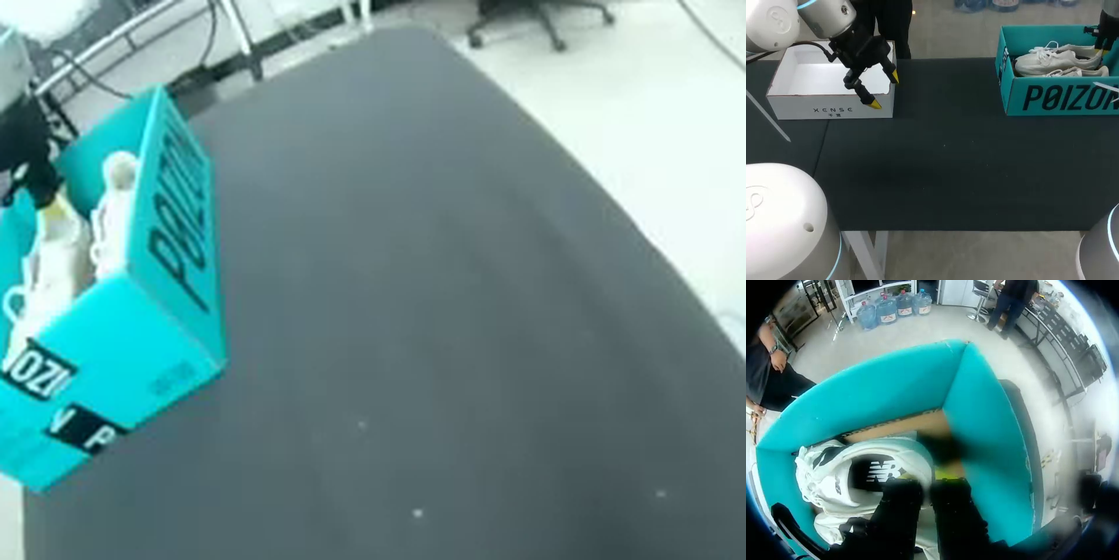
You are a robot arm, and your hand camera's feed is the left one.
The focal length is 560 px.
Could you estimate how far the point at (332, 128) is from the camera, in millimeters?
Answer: The point at (332, 128) sits about 741mm away.
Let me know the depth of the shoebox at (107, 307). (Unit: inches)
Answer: The shoebox at (107, 307) sits about 16.6in away.
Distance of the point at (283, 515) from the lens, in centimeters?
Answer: It's roughly 40.1cm from the lens.
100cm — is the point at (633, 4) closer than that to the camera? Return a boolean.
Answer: false
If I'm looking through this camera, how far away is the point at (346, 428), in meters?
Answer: The point at (346, 428) sits about 0.430m away.
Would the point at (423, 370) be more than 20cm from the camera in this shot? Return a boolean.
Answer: true
